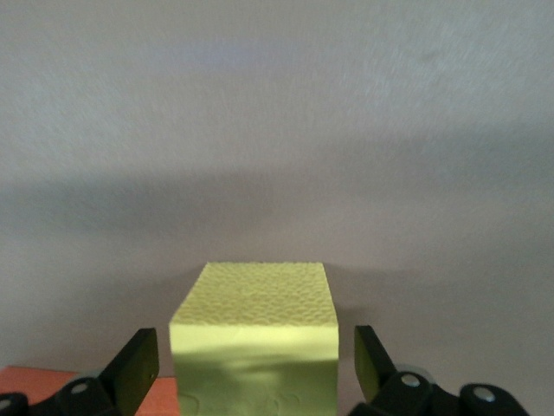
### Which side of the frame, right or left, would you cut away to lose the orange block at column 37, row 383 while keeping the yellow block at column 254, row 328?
left

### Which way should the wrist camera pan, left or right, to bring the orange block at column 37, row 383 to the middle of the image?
left

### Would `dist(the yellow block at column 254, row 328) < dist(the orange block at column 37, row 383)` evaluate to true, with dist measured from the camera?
yes

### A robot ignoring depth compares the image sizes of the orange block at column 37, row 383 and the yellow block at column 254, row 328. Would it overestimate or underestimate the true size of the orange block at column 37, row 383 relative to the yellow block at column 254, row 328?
underestimate

